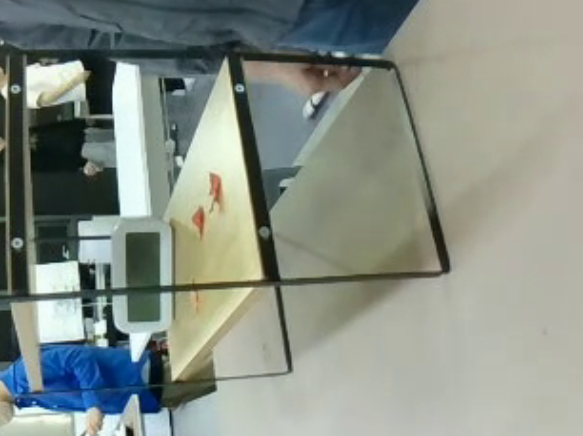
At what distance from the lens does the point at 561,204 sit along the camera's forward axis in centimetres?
42.6

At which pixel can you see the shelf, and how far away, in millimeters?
(204,225), 655 millimeters

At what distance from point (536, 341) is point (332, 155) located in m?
0.37

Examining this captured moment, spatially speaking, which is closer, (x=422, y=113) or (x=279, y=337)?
(x=422, y=113)

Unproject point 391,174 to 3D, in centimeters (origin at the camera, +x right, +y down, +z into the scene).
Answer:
(9.4, -4.2, 64.0)

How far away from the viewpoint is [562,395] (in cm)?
42.0

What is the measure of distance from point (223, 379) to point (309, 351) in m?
0.41

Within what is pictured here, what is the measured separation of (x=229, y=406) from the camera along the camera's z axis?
117.5 centimetres

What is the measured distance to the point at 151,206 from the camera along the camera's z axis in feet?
6.57

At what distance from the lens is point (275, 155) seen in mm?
2127

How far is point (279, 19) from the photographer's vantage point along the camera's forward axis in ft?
2.40

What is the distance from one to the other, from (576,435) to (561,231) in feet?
0.44

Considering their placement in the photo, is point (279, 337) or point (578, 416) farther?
point (279, 337)

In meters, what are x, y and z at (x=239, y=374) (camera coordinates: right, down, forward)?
(-0.087, 0.262, 1.123)

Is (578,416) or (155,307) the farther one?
(155,307)

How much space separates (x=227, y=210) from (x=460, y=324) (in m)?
0.22

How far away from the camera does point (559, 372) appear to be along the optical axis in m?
0.42

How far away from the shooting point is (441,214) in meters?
0.56
